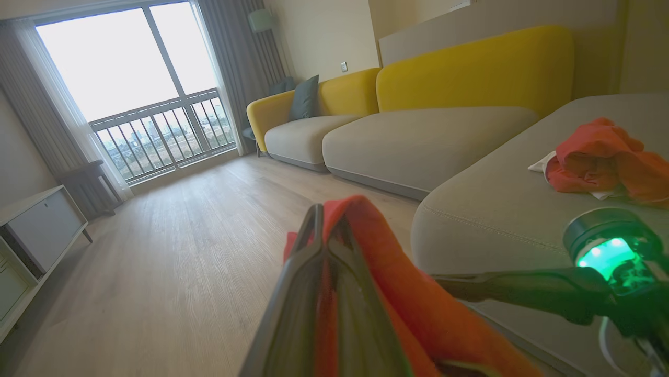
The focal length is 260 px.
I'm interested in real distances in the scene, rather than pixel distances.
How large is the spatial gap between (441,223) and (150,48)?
3.883m

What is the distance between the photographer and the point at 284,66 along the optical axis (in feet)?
12.368

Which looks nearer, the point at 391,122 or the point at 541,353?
the point at 541,353

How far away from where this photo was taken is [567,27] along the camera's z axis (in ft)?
3.865

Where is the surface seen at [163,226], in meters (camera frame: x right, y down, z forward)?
(-1.273, 0.342, 1.911)

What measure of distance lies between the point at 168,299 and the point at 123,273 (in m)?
0.554

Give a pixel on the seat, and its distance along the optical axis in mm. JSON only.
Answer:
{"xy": [496, 220], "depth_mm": 512}

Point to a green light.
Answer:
(606, 258)

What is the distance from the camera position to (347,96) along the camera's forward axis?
2268mm

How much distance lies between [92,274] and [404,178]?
1918 millimetres

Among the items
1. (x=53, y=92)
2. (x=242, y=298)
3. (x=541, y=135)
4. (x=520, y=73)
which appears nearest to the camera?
(x=541, y=135)

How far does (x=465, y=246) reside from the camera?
1.859 feet

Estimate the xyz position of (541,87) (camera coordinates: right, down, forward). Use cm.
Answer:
(95.2, -42.4, 112.8)

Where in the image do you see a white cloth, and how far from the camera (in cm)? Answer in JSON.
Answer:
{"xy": [543, 167], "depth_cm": 53.8}

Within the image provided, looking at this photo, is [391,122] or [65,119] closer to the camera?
[391,122]

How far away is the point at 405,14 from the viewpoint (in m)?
2.226

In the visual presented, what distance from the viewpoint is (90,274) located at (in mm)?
1494

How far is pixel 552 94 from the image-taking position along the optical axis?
1126 mm

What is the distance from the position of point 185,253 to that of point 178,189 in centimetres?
159.2

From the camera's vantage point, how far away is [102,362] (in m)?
0.871
